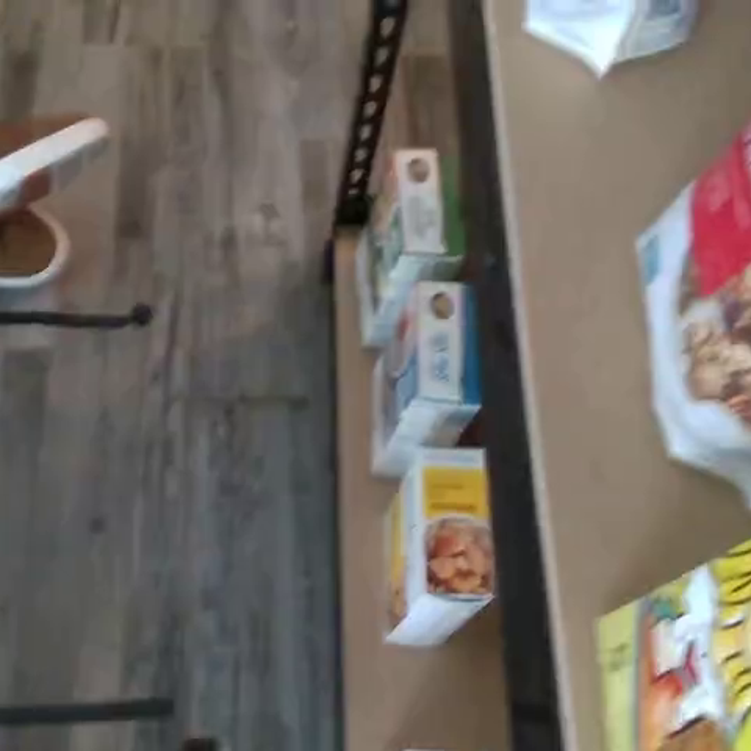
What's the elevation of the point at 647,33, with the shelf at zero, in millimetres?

around 18 mm

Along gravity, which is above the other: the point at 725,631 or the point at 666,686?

the point at 725,631

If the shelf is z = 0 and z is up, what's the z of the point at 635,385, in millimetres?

around 0 mm

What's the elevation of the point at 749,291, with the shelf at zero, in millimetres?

around 65 mm

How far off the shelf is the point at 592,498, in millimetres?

around 0 mm

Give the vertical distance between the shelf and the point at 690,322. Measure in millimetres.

around 37 mm

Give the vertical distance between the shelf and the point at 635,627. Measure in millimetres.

around 31 mm

